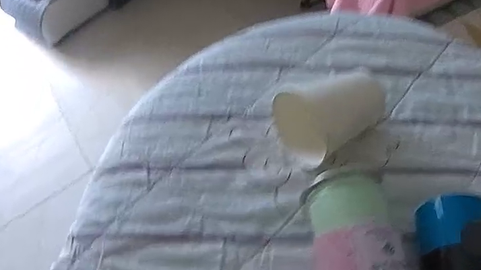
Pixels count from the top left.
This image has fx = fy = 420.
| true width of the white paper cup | 6.2 cm |
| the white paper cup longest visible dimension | 10.4 cm |
